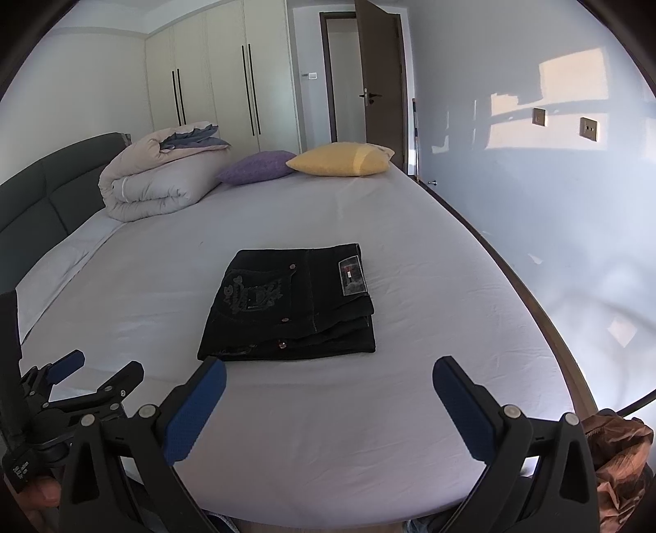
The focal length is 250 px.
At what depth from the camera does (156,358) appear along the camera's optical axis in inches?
13.96

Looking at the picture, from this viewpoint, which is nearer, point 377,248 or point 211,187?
point 377,248

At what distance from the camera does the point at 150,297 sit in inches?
19.59

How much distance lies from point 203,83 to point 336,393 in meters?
3.187

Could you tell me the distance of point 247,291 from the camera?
0.452m

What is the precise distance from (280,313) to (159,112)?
307.3 cm

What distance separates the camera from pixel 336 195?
2.654ft

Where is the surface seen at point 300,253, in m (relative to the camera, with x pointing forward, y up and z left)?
(0.535, 0.059, 0.055)

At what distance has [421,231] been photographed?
0.562 metres

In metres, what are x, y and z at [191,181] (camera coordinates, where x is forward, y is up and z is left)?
(0.925, 0.436, 0.584)

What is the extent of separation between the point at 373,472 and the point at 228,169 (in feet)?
3.998

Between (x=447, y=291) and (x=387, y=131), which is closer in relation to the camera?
(x=447, y=291)

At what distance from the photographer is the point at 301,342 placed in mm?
346

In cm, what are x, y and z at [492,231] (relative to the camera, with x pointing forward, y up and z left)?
(138.8, 33.5, -110.0)

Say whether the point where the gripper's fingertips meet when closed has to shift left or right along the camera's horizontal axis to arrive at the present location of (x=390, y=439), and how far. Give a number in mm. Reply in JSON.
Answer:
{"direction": "right", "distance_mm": 68}

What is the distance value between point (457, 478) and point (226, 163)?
1456 millimetres

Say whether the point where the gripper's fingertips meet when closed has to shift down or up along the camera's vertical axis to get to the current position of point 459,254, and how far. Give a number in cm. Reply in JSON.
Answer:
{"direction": "up", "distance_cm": 9.2}

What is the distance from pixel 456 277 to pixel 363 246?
21.0 centimetres

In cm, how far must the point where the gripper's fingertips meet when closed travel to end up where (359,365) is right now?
20.0

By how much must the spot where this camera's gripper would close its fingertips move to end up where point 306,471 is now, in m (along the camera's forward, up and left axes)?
(0.078, -0.161, 0.022)

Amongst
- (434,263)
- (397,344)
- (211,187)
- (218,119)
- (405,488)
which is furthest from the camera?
(218,119)

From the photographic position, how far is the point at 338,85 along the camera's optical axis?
230.9cm

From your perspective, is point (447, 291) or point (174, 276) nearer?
point (447, 291)

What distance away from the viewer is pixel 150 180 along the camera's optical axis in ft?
2.796

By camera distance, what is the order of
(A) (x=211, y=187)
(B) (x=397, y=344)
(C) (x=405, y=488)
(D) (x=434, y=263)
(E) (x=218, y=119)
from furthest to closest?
(E) (x=218, y=119)
(A) (x=211, y=187)
(D) (x=434, y=263)
(B) (x=397, y=344)
(C) (x=405, y=488)

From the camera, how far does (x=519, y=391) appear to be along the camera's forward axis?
0.232m

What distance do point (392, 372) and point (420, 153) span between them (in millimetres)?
2606
